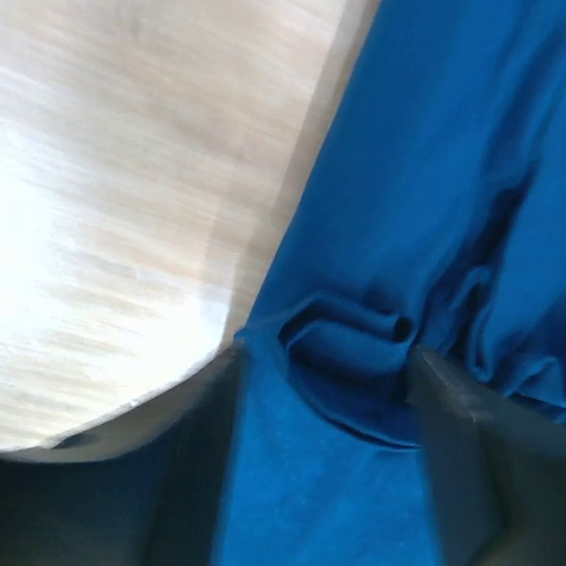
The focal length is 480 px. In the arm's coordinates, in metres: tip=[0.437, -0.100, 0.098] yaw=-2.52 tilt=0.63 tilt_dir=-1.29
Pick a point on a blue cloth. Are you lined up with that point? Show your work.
Blue cloth: pixel (507, 139)
Spot straight below the gripper: (305, 309)
Gap right in the image ≈ 0.094 m
Gap up in the image ≈ 0.067 m
Image right, in the arm's axes = (cos(yaw), sin(yaw)) = (cos(-2.52), sin(-2.52)) = (-0.813, -0.582)
Image up, in the arm's axes = (-sin(yaw), cos(yaw)) = (0.582, -0.813)
Move = gap right · image right + gap up · image up = 0.094 · (-0.813, -0.582) + 0.067 · (0.582, -0.813) = (-0.037, -0.109) m
Goal = tip + move = (0.437, -0.100) + (-0.037, -0.109) = (0.400, -0.209) m
Distance to move = √((-0.037)² + (-0.109)²) = 0.115 m
Lined up (within 0.02 m)? 0.115 ≥ 0.02, so no
